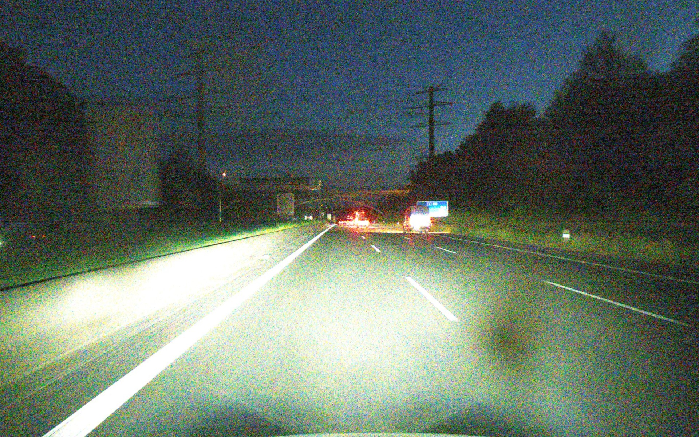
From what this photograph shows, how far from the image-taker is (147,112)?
12624 mm

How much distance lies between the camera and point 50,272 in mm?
6649

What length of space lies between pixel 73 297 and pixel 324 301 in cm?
479

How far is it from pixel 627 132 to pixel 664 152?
11953mm

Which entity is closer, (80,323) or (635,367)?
(635,367)

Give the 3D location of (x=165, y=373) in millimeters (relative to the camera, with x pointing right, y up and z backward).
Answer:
(-1860, -1470, -5744)

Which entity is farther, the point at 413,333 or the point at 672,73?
the point at 672,73

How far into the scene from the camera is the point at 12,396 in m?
4.95

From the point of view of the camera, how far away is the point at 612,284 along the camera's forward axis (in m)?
14.2

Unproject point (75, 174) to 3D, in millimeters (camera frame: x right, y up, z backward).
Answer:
(-25228, 3456, -52953)

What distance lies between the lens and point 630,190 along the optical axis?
3554 centimetres

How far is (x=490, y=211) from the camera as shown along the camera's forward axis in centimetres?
6884

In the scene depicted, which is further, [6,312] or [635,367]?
[635,367]

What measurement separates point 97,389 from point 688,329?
305 inches

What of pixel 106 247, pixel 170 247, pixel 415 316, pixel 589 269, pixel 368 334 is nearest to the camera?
pixel 368 334

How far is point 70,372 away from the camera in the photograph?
574 centimetres

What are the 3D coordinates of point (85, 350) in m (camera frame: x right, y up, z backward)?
(-3.06, -1.46, -6.67)

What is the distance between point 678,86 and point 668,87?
45 centimetres

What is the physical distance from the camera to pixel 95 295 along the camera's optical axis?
24.5ft

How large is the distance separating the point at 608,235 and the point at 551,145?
1173 inches

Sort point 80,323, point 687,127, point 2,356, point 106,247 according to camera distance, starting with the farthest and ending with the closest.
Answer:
point 687,127, point 106,247, point 80,323, point 2,356

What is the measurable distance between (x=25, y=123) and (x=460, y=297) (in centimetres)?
4172

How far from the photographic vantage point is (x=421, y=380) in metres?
5.59
